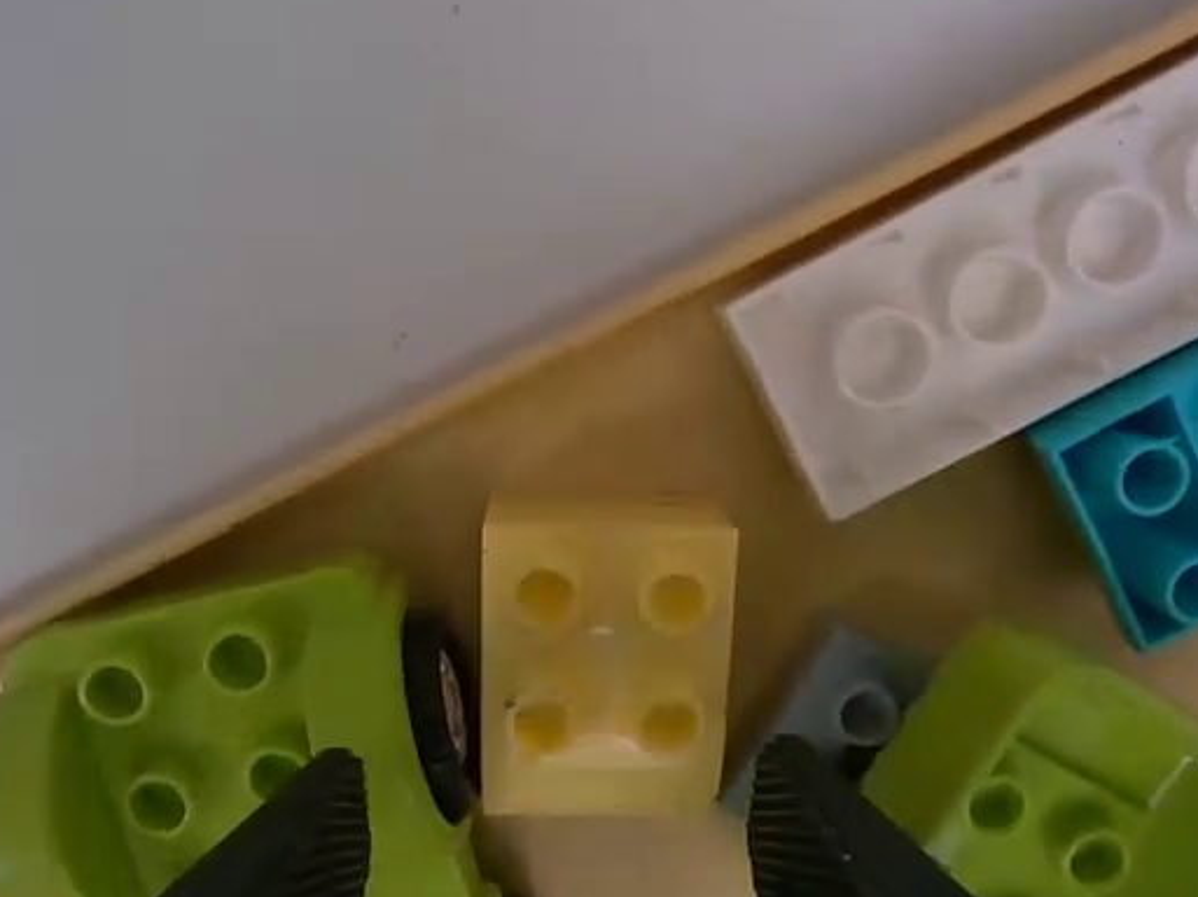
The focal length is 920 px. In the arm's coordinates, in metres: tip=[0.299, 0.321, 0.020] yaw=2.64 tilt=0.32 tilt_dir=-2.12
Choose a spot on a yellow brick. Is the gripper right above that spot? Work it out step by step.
Yellow brick: at (608, 680)
Where the gripper would land: (560, 696)
Error right in the picture ≈ 0.007 m
Error up in the picture ≈ 0.002 m
Picture right, in the arm's axes = (cos(yaw), sin(yaw)) = (cos(2.64), sin(2.64)) = (-0.877, 0.481)
Picture up, in the arm's axes = (-sin(yaw), cos(yaw)) = (-0.481, -0.877)
Move = error right × picture right + error up × picture up = 0.007 × (-0.877, 0.481) + 0.002 × (-0.481, -0.877) = (-0.007, 0.002) m
Goal = tip + move = (0.299, 0.321) + (-0.007, 0.002) = (0.292, 0.323) m
Length of the move = √((-0.007)² + 0.002²) = 0.007 m
Lined up (within 0.02 m)? 0.007 < 0.02, so yes
